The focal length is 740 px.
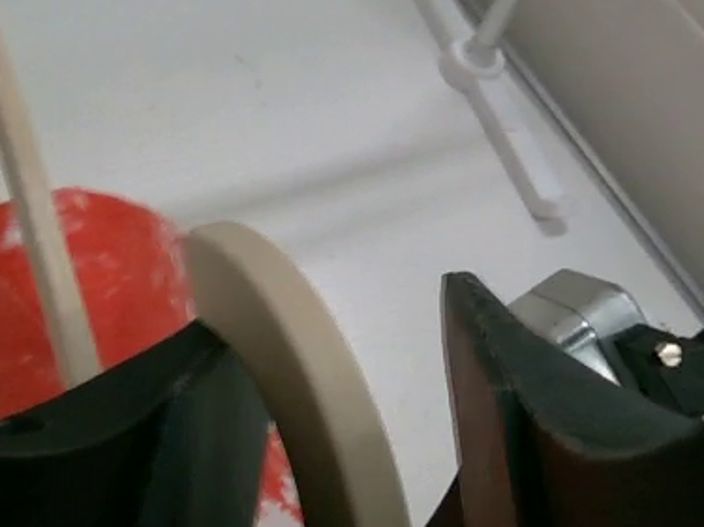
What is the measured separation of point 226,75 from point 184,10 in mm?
81

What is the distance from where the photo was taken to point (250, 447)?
0.12 metres

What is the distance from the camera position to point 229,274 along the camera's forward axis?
0.11 meters

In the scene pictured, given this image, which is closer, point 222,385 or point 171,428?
point 171,428

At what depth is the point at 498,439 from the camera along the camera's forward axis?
7.4cm

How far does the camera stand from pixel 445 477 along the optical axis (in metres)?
0.51

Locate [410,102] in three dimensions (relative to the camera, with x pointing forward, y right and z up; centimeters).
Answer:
(67.0, 5.4, 15.0)

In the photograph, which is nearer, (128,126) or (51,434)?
(51,434)

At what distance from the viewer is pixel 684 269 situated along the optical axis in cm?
69.2

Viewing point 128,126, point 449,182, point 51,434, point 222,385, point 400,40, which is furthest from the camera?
point 400,40

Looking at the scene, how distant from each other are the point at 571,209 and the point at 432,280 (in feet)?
0.56

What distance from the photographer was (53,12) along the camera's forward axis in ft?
1.98

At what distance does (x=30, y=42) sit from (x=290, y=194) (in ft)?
0.79

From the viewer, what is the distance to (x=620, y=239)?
2.179ft

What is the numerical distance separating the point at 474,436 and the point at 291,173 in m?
0.51

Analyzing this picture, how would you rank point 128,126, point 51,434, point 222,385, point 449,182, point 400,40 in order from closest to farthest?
point 51,434
point 222,385
point 128,126
point 449,182
point 400,40

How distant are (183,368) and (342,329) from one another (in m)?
0.45

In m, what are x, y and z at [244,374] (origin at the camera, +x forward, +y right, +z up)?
(0.112, -0.016, -0.016)

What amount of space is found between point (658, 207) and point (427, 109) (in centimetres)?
24.9

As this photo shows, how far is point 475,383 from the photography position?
9.5 centimetres

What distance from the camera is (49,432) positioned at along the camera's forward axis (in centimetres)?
7.2

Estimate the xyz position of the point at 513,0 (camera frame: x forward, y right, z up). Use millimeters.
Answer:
(625, 142, 231)

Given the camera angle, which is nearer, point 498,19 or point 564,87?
point 498,19
